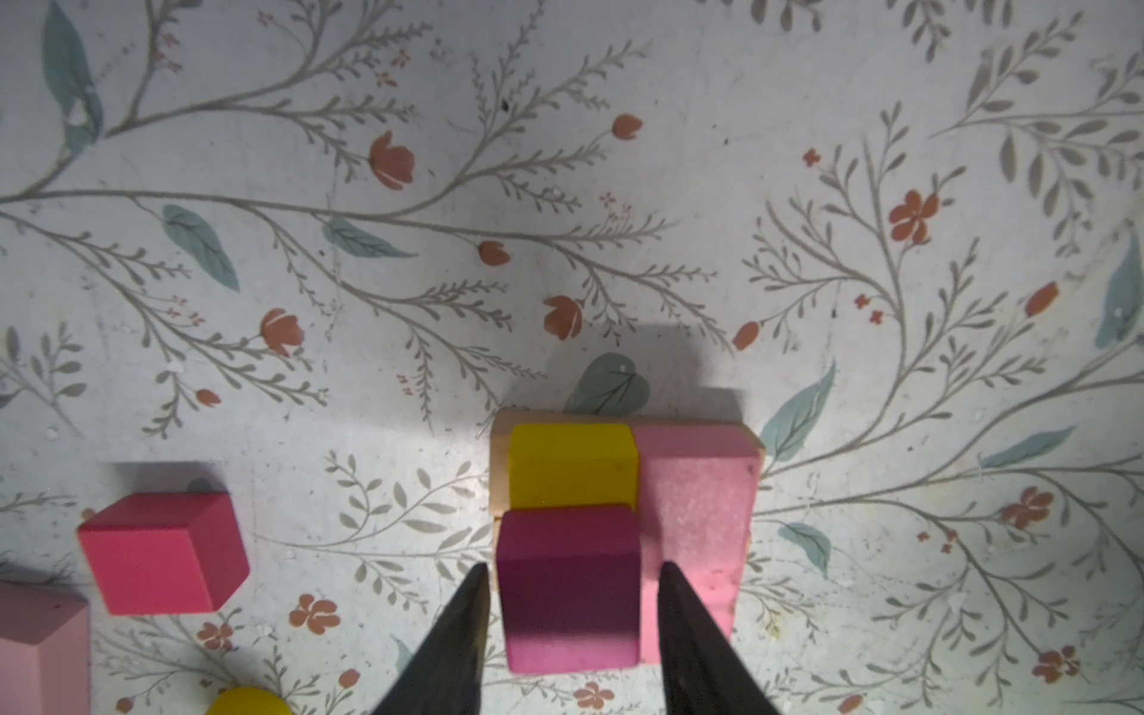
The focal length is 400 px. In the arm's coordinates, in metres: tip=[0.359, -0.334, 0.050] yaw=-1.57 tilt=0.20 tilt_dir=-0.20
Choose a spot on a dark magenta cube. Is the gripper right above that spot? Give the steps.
Dark magenta cube: pixel (570, 588)
Where the gripper would land: (569, 590)
Gap right in the image ≈ 0.000 m
Gap up in the image ≈ 0.010 m
Image right, in the arm's axes = (cos(yaw), sin(yaw)) = (cos(-1.57), sin(-1.57)) = (0.001, -1.000)
Image up, in the arm's axes = (-sin(yaw), cos(yaw)) = (1.000, 0.001)
Move = gap right × image right + gap up × image up = 0.000 × (0.001, -1.000) + 0.010 × (1.000, 0.001) = (0.010, 0.000) m
New position = tip + move = (0.359, -0.334) + (0.010, 0.000) = (0.369, -0.334) m
Length of the move = √(0.010² + 0.000²) = 0.010 m
Lined up (within 0.02 m)? 0.010 < 0.02, so yes
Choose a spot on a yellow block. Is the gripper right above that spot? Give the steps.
Yellow block: pixel (573, 464)
Where the gripper would land: (569, 590)
Gap right in the image ≈ 0.002 m
Gap up in the image ≈ 0.028 m
Image right, in the arm's axes = (cos(yaw), sin(yaw)) = (cos(-1.57), sin(-1.57)) = (0.001, -1.000)
Image up, in the arm's axes = (-sin(yaw), cos(yaw)) = (1.000, 0.001)
Move = gap right × image right + gap up × image up = 0.002 × (0.001, -1.000) + 0.028 × (1.000, 0.001) = (0.028, -0.002) m
New position = tip + move = (0.359, -0.334) + (0.028, -0.002) = (0.387, -0.336) m
Length of the move = √(0.028² + (-0.002)²) = 0.028 m
Lined up (within 0.02 m)? 0.028 ≥ 0.02, so no
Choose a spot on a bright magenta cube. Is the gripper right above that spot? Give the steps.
Bright magenta cube: pixel (164, 550)
Where the gripper would land: (569, 590)
Gap right in the image ≈ -0.112 m
Gap up in the image ≈ -0.004 m
Image right, in the arm's axes = (cos(yaw), sin(yaw)) = (cos(-1.57), sin(-1.57)) = (0.001, -1.000)
Image up, in the arm's axes = (-sin(yaw), cos(yaw)) = (1.000, 0.001)
Move = gap right × image right + gap up × image up = -0.112 × (0.001, -1.000) + (-0.004) × (1.000, 0.001) = (-0.004, 0.112) m
New position = tip + move = (0.359, -0.334) + (-0.004, 0.112) = (0.355, -0.222) m
Length of the move = √((-0.004)² + 0.112²) = 0.112 m
Lined up (within 0.02 m)? 0.112 ≥ 0.02, so no
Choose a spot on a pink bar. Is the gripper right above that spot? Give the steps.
Pink bar: pixel (698, 526)
Where the gripper would land: (569, 590)
Gap right in the image ≈ 0.032 m
Gap up in the image ≈ 0.011 m
Image right, in the arm's axes = (cos(yaw), sin(yaw)) = (cos(-1.57), sin(-1.57)) = (0.001, -1.000)
Image up, in the arm's axes = (-sin(yaw), cos(yaw)) = (1.000, 0.001)
Move = gap right × image right + gap up × image up = 0.032 × (0.001, -1.000) + 0.011 × (1.000, 0.001) = (0.011, -0.032) m
New position = tip + move = (0.359, -0.334) + (0.011, -0.032) = (0.370, -0.366) m
Length of the move = √(0.011² + (-0.032)²) = 0.034 m
Lined up (within 0.02 m)? 0.034 ≥ 0.02, so no
